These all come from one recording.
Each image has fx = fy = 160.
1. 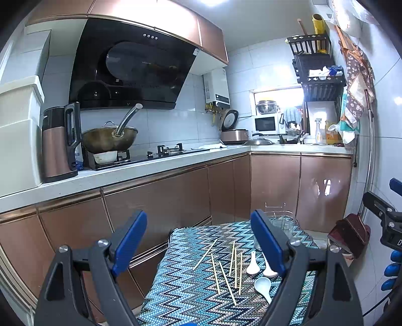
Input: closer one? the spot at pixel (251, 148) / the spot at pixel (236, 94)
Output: the spot at pixel (251, 148)
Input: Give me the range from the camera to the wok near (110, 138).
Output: 60.9 cm
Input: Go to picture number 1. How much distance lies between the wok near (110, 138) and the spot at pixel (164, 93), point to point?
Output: 69.5 cm
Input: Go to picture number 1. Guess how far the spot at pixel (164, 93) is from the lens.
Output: 111.4 cm
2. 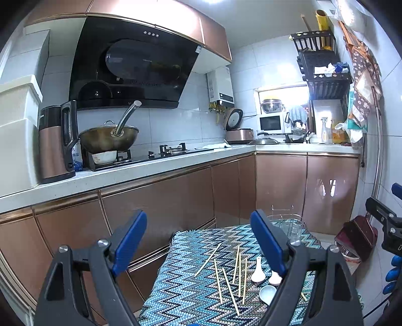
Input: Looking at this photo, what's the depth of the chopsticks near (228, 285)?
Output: 35.0 cm
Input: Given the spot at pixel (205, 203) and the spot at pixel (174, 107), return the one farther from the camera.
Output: the spot at pixel (174, 107)
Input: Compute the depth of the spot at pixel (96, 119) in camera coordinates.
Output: 84.4 cm
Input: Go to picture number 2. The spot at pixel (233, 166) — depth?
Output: 100.1 cm
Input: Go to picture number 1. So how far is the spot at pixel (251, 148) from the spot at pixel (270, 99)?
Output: 81.5 cm
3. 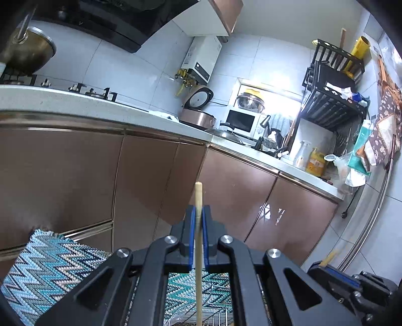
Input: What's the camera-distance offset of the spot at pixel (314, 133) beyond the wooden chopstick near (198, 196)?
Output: 95.5 cm
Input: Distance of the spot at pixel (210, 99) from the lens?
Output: 142.4 cm
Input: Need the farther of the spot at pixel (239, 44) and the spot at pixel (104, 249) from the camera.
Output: the spot at pixel (239, 44)
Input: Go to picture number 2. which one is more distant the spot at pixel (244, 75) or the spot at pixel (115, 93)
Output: the spot at pixel (244, 75)
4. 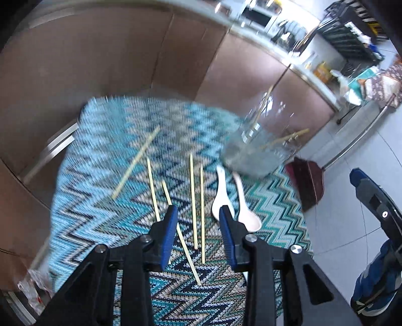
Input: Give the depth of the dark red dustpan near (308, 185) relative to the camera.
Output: 69.6 cm
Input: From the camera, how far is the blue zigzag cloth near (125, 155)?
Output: 27.6 cm
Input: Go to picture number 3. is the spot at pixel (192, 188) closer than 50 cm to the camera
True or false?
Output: false
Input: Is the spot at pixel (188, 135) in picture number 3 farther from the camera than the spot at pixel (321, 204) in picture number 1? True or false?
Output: false
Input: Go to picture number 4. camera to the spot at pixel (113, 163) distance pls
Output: 25.7 cm
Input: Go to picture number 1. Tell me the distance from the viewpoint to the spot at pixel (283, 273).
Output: 6.0 cm
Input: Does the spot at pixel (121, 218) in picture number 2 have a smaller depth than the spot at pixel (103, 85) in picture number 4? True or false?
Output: false
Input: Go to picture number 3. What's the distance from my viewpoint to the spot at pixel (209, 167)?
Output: 94.5 cm
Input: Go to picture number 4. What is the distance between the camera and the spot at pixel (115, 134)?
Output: 29.2 cm
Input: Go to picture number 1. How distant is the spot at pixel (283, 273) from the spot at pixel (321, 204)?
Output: 129.5 cm
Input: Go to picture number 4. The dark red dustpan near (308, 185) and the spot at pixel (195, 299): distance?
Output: 80.6 cm
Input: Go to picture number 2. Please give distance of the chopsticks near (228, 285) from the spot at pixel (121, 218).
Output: 42.0 cm
